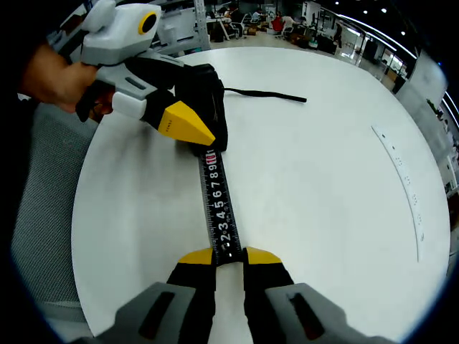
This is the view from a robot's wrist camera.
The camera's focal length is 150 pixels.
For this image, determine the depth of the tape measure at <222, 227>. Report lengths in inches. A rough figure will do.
The depth is 4in.

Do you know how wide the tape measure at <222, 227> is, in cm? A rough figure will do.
My estimate is 2cm.

